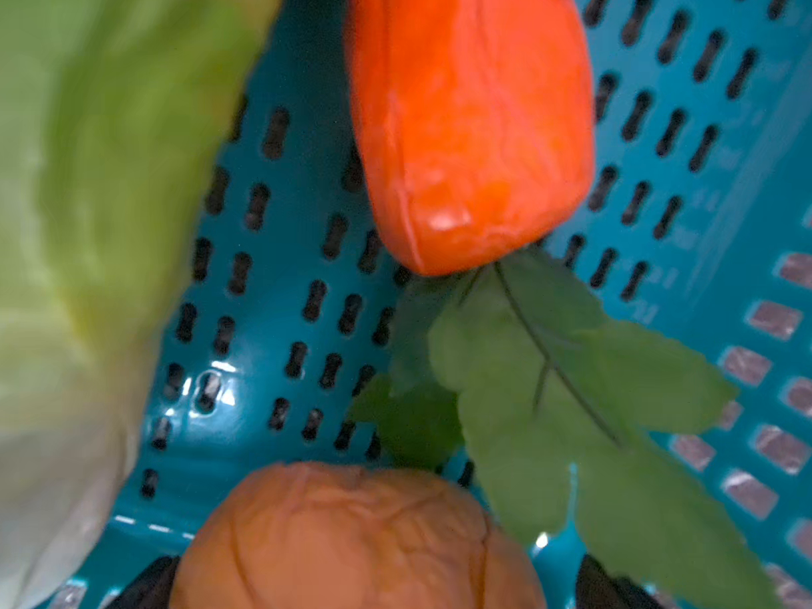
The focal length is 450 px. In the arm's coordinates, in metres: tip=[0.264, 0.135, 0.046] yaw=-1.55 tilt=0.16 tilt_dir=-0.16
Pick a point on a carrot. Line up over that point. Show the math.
Carrot: at (469, 65)
Where the gripper would land: (374, 580)
Offset right in the image: about 0.015 m
Offset up in the image: about 0.091 m
Image right, in the arm's axes = (cos(yaw), sin(yaw)) = (cos(-1.55), sin(-1.55)) = (0.021, -1.000)
Image up, in the arm's axes = (-sin(yaw), cos(yaw)) = (1.000, 0.021)
Move = offset right * image right + offset up * image up = 0.015 * (0.021, -1.000) + 0.091 * (1.000, 0.021) = (0.091, -0.013) m
Goal = tip + move = (0.264, 0.135) + (0.091, -0.013) = (0.355, 0.122) m
Distance to move = sqrt(0.091^2 + (-0.013)^2) = 0.092 m
Lined up to begin with (within 0.02 m)? 0.092 >= 0.02, so no
